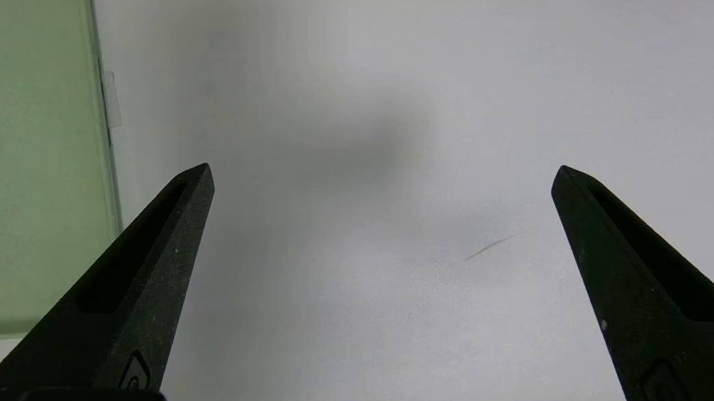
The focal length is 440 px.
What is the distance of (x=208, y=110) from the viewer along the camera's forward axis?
0.792 ft

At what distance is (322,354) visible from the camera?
0.814 feet

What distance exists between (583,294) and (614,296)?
6.93 inches

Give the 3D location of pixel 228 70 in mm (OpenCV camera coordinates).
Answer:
(-71, -71, 240)

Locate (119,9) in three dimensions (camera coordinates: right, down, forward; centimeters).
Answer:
(-13.1, -10.5, 23.8)

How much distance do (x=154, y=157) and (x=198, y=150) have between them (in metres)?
0.026

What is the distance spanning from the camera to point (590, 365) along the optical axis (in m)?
0.248

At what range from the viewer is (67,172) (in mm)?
241

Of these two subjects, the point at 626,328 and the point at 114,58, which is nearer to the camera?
the point at 626,328

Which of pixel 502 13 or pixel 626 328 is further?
pixel 502 13

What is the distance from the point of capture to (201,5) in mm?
239

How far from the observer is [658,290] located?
0.077 meters

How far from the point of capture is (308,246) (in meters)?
0.245

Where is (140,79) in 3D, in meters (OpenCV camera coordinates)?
(-0.120, -0.067, 0.240)

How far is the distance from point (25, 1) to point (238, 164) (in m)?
0.148

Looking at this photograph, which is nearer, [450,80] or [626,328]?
[626,328]

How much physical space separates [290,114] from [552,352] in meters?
0.196

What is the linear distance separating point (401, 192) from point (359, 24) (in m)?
0.094

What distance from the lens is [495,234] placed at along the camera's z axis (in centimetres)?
24.5

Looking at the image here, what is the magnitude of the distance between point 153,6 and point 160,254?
0.209 m

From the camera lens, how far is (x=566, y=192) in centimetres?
11.1
